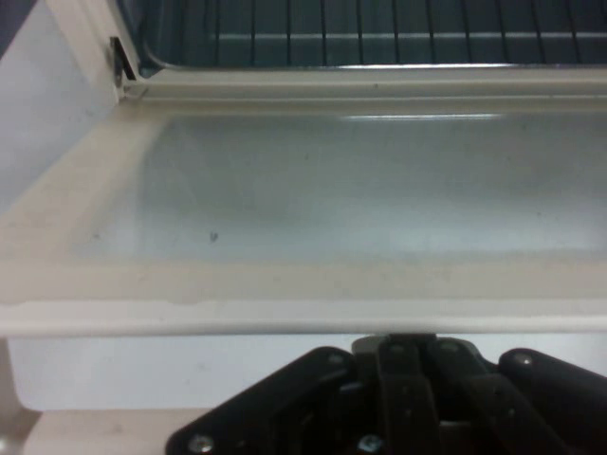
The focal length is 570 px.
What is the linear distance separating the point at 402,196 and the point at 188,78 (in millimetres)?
154

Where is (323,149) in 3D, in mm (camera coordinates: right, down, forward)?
(13, -52, 384)

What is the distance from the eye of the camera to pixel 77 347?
13.27 inches

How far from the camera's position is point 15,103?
409mm

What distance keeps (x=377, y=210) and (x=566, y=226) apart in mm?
116

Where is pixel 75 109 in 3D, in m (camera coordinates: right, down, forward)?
(-0.160, -0.083, 0.406)

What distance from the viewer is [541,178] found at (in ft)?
1.220

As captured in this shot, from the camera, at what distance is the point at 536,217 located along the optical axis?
36.1 cm

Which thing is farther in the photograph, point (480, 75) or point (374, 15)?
point (374, 15)

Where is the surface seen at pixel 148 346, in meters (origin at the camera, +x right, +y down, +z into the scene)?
(-0.091, 0.070, 0.338)

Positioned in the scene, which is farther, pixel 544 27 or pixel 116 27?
pixel 544 27

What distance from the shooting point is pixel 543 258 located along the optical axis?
0.348 metres

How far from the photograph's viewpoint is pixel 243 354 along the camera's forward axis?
33.4 cm

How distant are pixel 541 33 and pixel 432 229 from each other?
0.546 feet

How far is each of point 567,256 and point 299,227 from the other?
0.535 feet

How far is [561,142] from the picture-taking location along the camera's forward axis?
38.2cm

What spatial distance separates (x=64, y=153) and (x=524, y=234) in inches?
12.09

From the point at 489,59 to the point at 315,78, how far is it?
4.97 inches

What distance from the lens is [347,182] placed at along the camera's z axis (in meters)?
0.374

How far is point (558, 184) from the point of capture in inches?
14.58

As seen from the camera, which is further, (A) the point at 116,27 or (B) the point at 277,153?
(B) the point at 277,153
